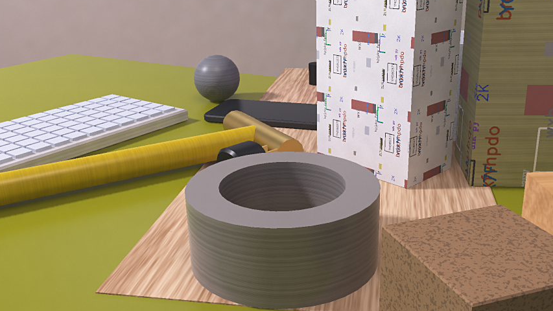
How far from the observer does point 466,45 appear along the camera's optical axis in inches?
18.96

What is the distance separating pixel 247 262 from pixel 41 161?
0.293 m

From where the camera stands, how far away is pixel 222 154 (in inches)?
18.17

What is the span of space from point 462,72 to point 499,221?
0.834ft

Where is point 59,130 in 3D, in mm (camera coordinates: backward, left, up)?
(-584, 213, 24)

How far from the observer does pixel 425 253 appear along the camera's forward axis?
0.800 ft

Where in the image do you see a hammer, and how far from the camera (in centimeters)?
[130, 162], 48.6 centimeters

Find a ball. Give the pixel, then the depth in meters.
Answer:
[216, 78], 0.706 meters

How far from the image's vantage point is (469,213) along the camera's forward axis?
0.278 meters

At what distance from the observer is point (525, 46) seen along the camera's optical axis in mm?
424

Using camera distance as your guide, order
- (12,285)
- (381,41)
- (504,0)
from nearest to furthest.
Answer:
(12,285), (504,0), (381,41)

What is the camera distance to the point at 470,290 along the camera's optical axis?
218 mm

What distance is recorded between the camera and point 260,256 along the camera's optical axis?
30.9cm

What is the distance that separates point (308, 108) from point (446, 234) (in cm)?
41.4

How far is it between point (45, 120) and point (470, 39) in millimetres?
425

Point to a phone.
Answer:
(269, 113)

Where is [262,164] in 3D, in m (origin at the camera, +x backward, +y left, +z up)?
(-0.390, 0.009, -0.006)

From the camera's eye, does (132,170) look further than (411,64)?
Yes

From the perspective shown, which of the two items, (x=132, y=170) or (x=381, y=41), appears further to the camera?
(x=132, y=170)

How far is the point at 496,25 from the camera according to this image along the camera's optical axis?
0.422 meters
